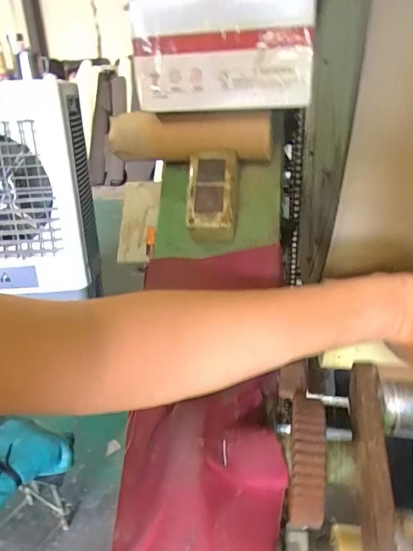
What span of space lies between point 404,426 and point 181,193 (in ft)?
0.899

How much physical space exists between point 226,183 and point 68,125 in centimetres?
195.8

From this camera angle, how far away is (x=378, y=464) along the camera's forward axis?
0.266 m

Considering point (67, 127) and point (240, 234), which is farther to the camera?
point (67, 127)

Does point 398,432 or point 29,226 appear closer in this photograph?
point 398,432

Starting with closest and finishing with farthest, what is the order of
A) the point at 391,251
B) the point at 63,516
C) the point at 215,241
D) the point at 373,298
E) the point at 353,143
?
1. the point at 373,298
2. the point at 215,241
3. the point at 353,143
4. the point at 391,251
5. the point at 63,516

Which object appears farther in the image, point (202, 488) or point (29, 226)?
point (29, 226)

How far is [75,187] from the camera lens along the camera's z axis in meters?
2.206

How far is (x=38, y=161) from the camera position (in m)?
1.994

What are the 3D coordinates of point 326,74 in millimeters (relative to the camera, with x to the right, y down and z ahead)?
(220, -368, 784)

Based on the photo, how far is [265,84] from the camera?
13.82 inches

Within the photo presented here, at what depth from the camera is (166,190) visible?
0.440 m

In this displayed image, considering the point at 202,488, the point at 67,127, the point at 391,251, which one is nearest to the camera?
the point at 202,488

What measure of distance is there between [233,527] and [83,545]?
1.569 metres

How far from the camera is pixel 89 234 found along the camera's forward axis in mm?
2224

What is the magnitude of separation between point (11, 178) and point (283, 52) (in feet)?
6.480

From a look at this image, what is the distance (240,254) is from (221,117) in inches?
4.82

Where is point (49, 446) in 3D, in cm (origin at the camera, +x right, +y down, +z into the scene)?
(-53.4, 58.1, 145.1)

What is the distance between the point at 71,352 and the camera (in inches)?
10.21

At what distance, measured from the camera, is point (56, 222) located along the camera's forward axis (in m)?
2.131

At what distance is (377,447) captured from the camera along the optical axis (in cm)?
27.1

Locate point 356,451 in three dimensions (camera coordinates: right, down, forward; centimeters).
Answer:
(9.7, 11.4, 27.8)

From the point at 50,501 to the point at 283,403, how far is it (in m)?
1.651
